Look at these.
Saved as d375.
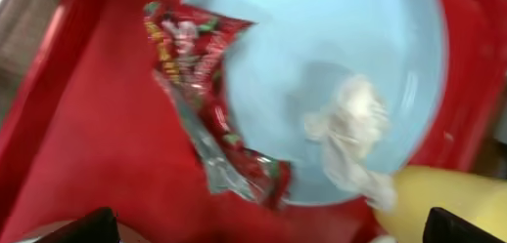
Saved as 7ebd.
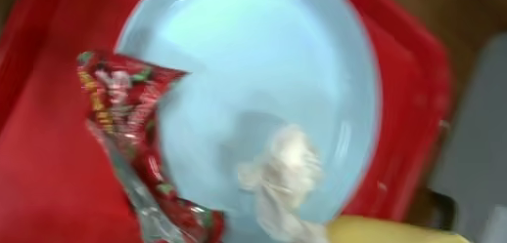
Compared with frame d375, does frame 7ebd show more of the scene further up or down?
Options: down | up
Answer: up
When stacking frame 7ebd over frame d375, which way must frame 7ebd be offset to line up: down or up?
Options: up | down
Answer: up
